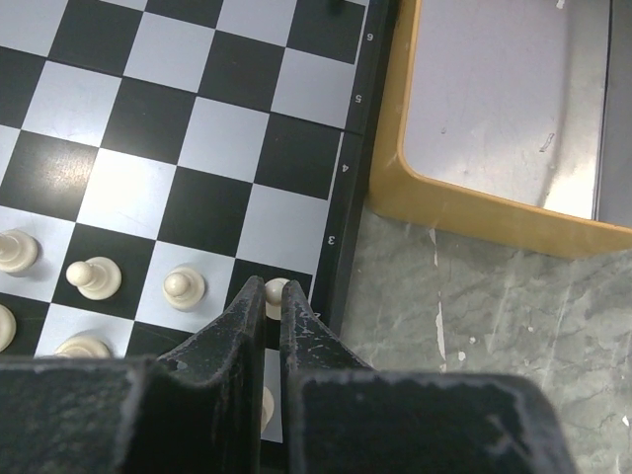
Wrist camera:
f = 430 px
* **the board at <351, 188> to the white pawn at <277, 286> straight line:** 6cm.
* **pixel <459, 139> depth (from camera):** 21cm.
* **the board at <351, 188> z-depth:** 18cm.
